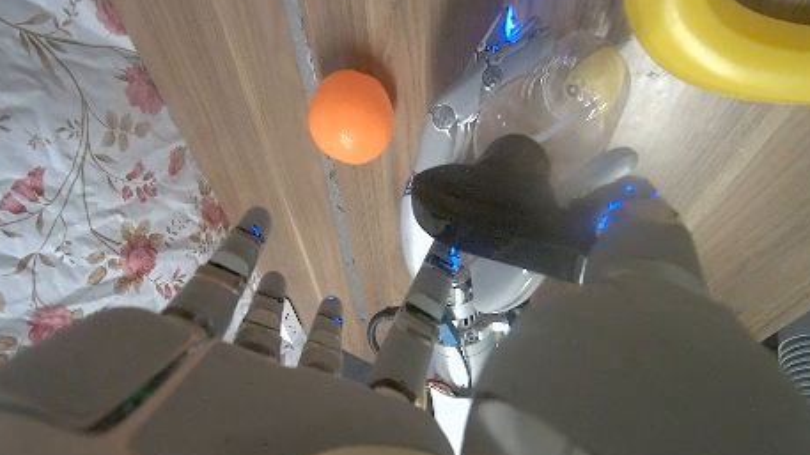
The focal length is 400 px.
Prompt: Tell me the distance between the camera and the orange. (in centimeters) No need to be exact. Reply in plain English.
Response: The range from the camera to the orange is 33 centimetres.

Prompt: check: width of the orange < 12 centimetres? Answer yes or no.
Response: yes

Prompt: Length of the straight line joining the toy banana located at (761, 30) and the orange located at (351, 115) in centimeters? No need to be exact. Reply in plain English.
Response: The estimated distance from the orange to the toy banana is 25 centimetres.

